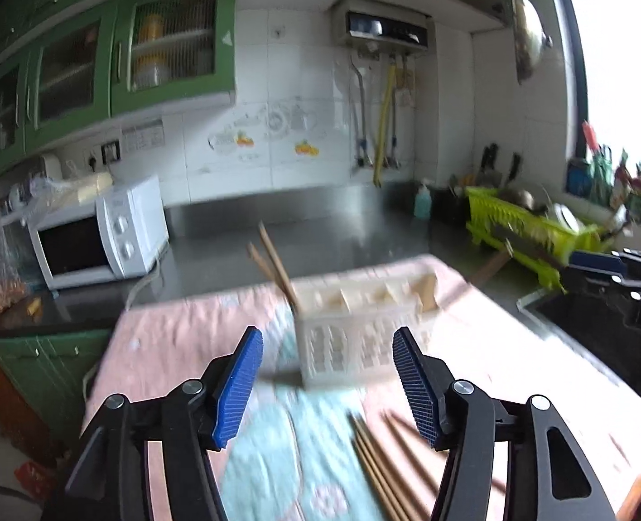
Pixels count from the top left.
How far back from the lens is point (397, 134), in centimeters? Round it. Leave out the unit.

110

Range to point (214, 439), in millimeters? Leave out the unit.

60

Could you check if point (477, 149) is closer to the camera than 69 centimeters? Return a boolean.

false

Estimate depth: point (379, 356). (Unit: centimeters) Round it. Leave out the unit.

34

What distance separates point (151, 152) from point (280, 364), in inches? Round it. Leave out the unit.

36

